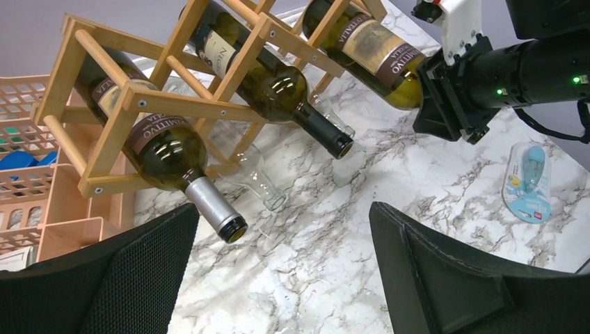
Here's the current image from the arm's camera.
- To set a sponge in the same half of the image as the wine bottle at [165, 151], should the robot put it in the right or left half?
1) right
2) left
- 2
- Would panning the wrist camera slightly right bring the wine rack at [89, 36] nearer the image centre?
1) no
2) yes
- 1
